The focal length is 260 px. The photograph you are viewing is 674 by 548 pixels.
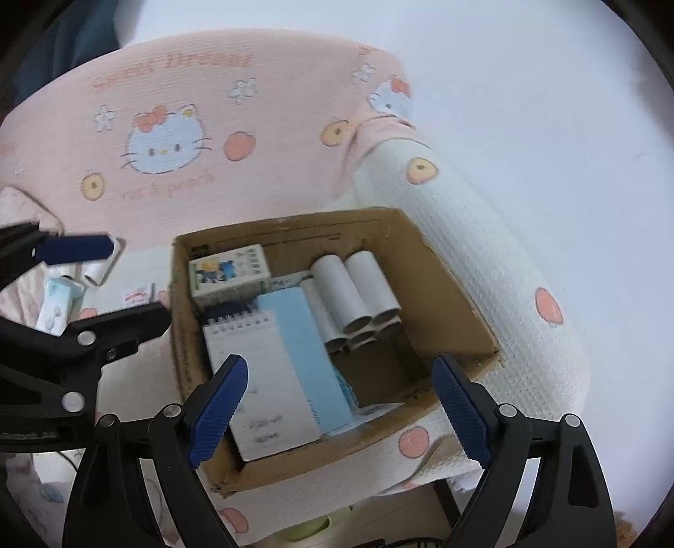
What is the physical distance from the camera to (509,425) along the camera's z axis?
0.198 feet

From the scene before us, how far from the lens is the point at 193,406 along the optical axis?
7.4cm

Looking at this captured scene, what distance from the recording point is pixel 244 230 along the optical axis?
29.2 centimetres

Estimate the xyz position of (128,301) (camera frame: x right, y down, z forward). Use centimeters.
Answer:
(-34.4, 2.8, 32.4)

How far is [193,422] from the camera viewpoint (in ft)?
0.217

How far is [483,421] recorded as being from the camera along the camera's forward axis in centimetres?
6.7

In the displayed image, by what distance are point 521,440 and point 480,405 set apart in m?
0.023

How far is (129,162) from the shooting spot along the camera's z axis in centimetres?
36.0

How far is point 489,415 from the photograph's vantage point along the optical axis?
6.9 cm

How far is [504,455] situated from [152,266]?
516 millimetres

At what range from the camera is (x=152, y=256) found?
0.396m

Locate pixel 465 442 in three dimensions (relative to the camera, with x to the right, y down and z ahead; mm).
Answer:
(47, 58, 74)

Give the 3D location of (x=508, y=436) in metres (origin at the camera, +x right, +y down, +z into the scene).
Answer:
(0.052, 0.047, 0.056)

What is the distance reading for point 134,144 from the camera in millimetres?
340
